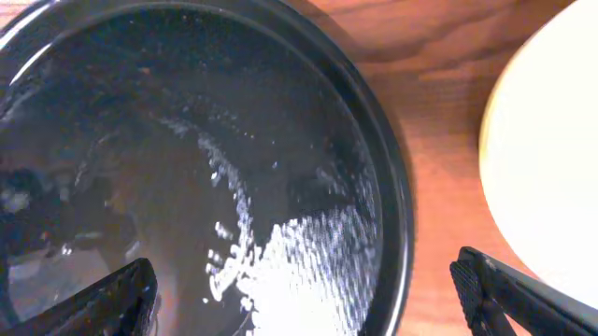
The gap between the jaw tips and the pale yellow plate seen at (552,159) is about 0.186 m.
